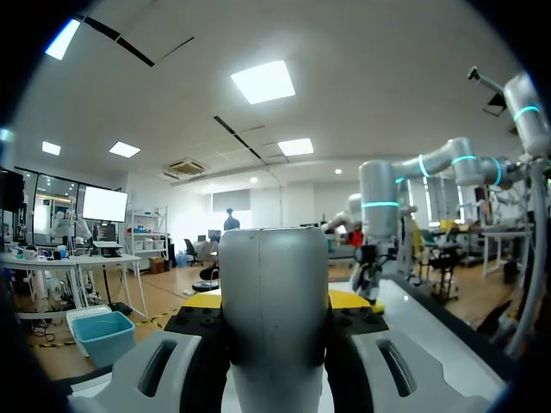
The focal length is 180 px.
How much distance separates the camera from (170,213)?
4.61 meters

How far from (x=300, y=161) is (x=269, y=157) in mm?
737

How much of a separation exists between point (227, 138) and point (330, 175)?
2.97 m

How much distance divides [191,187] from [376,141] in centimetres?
501.2

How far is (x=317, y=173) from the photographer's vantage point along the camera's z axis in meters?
4.63

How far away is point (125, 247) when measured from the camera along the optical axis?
325.1 centimetres

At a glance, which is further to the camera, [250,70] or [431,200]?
[431,200]

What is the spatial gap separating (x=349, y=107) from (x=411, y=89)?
100.4cm

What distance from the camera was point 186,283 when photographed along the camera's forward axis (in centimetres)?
302.7

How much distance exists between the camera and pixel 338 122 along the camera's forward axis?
2.56m

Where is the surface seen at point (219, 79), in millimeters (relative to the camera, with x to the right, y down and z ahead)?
(-676, -1489, 1555)

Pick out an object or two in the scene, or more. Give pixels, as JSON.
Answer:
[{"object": "probe", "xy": [275, 330]}]

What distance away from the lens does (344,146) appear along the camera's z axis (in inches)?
133.23

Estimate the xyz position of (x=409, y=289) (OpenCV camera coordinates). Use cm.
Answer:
(47.8, 28.3, 50.4)

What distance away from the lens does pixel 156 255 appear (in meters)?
3.93

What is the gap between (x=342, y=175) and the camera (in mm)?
4741

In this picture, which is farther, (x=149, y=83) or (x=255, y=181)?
(x=255, y=181)

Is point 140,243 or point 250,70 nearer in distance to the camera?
point 250,70
